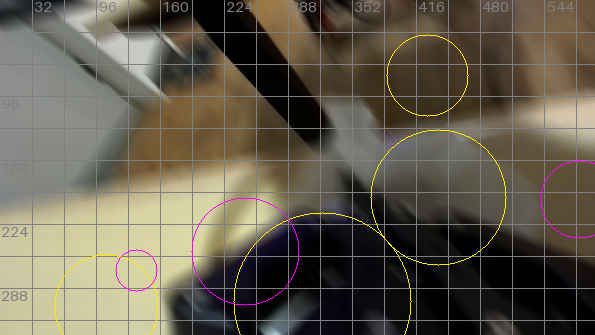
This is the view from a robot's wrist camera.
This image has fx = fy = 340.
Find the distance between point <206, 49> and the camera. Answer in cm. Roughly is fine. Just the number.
190

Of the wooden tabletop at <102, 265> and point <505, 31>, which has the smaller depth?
wooden tabletop at <102, 265>

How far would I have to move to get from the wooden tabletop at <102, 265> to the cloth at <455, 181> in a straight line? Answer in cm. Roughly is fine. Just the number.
25

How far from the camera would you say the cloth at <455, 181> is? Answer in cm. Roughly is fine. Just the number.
16

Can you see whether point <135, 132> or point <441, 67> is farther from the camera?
point <135, 132>

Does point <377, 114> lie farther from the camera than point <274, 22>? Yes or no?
no

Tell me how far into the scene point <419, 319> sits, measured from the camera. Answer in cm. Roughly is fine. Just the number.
8

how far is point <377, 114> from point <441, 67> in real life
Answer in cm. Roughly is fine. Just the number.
26

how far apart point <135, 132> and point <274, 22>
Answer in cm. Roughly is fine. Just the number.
96

